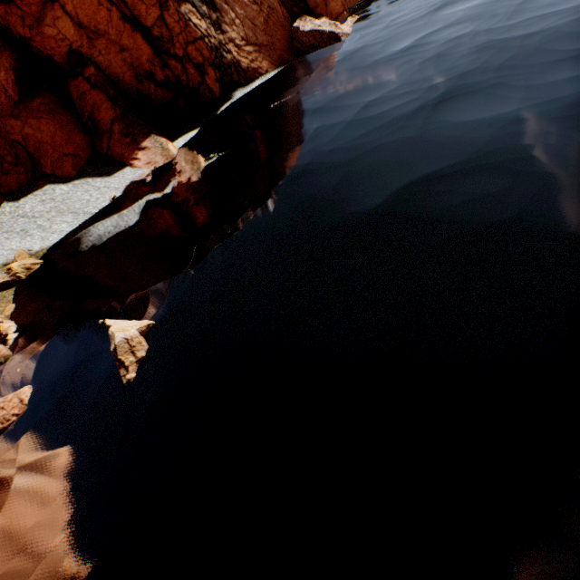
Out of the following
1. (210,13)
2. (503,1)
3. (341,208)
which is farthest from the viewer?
(210,13)

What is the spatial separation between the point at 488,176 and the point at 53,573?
1682 cm

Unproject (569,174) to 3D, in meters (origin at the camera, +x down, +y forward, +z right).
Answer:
(-3.66, 9.18, 8.85)

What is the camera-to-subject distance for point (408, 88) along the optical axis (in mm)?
17391

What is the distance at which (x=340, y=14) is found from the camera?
37.4 meters

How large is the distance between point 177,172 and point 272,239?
13464 millimetres

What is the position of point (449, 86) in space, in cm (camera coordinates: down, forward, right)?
(-1106, 1576, 869)

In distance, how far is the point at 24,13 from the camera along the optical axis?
22.7m

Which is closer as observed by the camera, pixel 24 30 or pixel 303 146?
pixel 303 146

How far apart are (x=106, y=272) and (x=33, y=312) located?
4.23 m

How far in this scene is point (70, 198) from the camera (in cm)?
2262

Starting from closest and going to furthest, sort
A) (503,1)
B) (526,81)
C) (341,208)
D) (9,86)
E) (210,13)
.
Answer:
(341,208) < (526,81) < (503,1) < (9,86) < (210,13)

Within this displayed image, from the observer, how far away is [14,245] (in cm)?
2055

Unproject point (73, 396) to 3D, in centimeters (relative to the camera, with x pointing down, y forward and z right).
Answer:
(371, 1011, -753)

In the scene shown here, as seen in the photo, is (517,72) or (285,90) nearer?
(517,72)

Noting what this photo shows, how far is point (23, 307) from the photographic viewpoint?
1561 centimetres

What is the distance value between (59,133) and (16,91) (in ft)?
17.4

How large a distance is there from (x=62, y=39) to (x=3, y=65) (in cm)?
546

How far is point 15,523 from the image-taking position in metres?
7.80

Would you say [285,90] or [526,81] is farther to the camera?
[285,90]

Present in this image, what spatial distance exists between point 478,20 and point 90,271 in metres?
30.9

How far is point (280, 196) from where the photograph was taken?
46.6ft

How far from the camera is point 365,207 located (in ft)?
37.6
